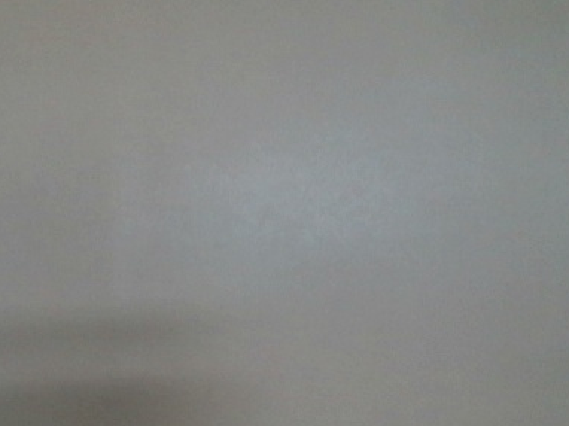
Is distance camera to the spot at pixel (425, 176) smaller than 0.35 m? no
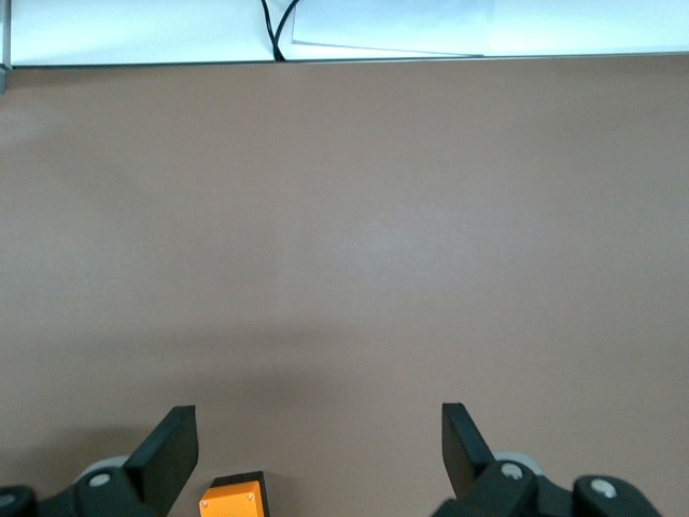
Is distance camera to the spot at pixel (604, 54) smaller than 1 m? yes
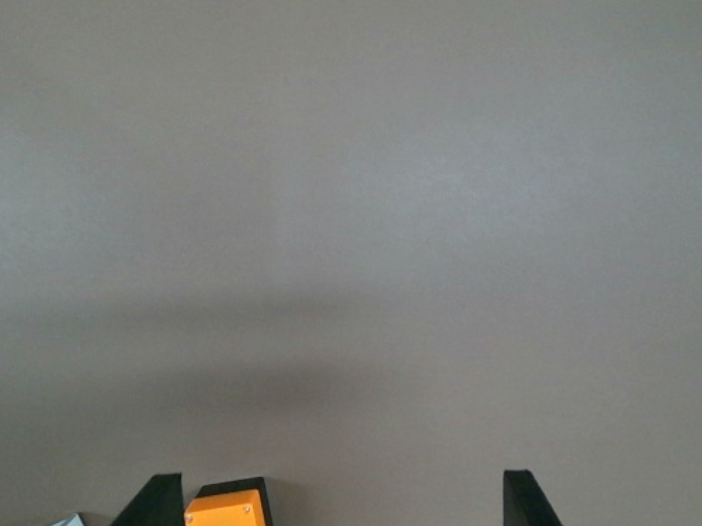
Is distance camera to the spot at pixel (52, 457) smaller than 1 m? yes
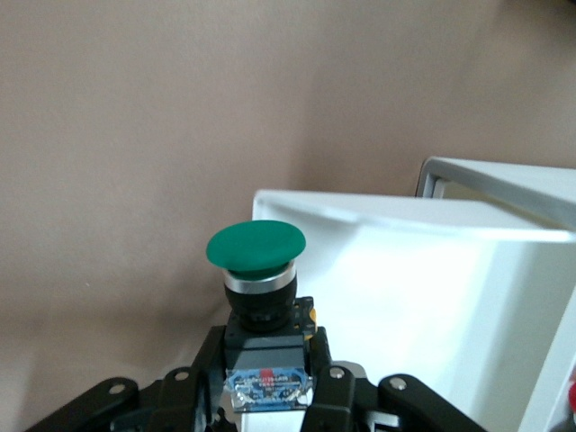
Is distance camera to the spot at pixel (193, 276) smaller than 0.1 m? no
